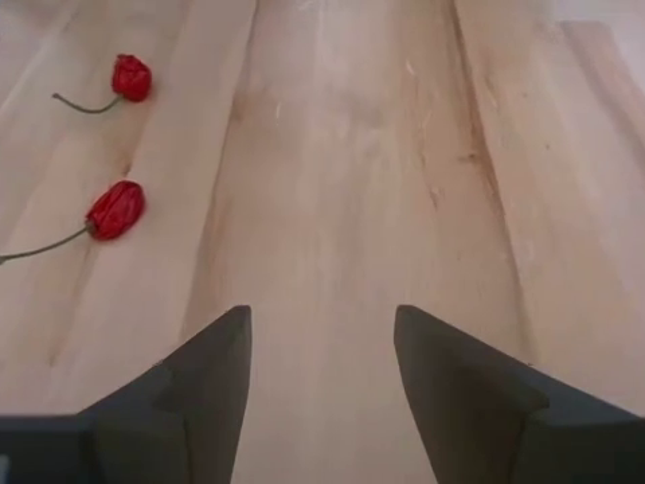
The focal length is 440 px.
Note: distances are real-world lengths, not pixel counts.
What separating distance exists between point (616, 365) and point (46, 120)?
0.301 meters

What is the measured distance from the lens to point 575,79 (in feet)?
0.875

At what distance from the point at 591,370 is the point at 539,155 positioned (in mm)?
112

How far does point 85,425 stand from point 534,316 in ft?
0.596

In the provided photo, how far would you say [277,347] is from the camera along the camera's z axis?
6.69 inches

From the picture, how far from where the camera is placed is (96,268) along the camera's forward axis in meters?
0.186

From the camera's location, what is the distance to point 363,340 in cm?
17.3

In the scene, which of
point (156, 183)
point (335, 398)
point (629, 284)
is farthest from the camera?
point (156, 183)

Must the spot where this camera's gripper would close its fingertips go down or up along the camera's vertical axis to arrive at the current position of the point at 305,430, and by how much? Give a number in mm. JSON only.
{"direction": "down", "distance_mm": 48}

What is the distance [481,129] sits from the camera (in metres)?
0.242

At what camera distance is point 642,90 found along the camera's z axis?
26.2cm

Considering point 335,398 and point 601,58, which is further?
point 601,58

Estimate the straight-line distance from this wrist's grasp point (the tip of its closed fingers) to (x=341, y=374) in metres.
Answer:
0.064

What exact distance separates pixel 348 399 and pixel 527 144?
0.539 feet

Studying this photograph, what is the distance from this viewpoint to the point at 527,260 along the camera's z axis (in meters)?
0.196

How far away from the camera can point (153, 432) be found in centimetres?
4.5

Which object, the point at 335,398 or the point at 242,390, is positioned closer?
the point at 242,390

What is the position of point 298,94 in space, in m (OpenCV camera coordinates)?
(-0.014, -0.086, 0.255)

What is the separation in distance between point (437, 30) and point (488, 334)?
0.211m

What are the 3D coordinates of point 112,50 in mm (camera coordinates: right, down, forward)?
(-139, -127, 276)

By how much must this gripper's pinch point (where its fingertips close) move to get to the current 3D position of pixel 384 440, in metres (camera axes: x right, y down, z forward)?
(0.020, 0.050, 0.043)

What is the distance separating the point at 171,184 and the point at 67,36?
0.165 m

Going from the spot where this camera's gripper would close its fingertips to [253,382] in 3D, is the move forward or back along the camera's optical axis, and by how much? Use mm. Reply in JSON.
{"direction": "forward", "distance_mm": 52}

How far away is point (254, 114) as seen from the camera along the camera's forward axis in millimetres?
244

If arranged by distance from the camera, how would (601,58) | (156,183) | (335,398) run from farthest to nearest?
(601,58) → (156,183) → (335,398)

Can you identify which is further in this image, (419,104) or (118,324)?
(419,104)

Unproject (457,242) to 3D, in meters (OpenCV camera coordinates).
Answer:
(0.060, 0.000, 0.200)
